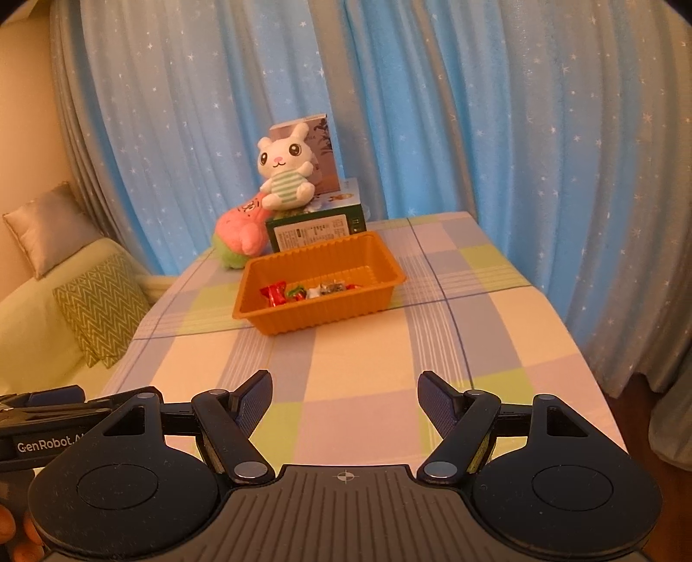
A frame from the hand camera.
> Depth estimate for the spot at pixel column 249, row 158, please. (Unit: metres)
0.988 metres
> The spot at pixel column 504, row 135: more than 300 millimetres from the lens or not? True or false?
true
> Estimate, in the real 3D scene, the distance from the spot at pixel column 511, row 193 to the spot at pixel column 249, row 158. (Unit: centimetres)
85.0 centimetres
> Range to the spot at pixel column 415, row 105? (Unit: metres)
0.787 metres
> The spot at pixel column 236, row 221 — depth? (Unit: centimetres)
74.5 centimetres
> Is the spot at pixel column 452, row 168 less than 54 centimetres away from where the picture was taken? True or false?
false
